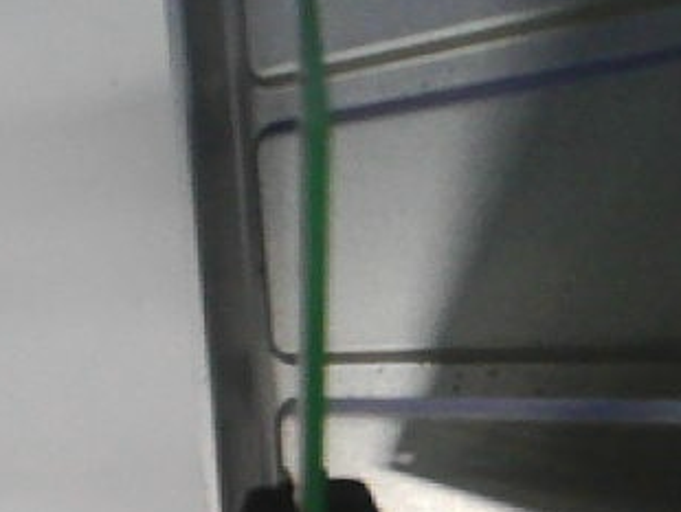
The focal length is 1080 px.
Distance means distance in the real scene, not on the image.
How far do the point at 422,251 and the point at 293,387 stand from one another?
0.03 metres

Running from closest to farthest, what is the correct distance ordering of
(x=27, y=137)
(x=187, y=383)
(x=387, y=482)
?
(x=387, y=482), (x=187, y=383), (x=27, y=137)

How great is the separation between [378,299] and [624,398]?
3.8 cm

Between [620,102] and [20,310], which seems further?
[20,310]

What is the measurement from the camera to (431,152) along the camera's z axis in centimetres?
15.3

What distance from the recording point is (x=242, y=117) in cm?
17.2

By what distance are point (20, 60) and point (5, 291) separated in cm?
4.5

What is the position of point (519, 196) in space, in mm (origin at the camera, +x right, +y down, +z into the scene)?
(24, -8, 146)

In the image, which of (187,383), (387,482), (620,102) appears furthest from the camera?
(187,383)

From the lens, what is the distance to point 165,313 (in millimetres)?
188

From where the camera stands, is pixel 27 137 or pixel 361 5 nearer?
pixel 361 5

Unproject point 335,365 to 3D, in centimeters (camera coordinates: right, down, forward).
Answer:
(-0.1, 1.7, 16.3)

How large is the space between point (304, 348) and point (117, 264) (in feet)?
0.21

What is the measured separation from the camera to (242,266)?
172mm

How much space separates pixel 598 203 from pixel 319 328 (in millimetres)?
39

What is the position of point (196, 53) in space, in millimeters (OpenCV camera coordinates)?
(-23, -32, 171)

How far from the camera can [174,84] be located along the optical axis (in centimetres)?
17.1

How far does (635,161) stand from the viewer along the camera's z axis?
0.14 meters

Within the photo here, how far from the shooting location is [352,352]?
0.16 meters

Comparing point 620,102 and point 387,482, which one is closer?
point 620,102

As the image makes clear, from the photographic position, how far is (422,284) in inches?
6.08

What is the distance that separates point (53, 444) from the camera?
0.675ft
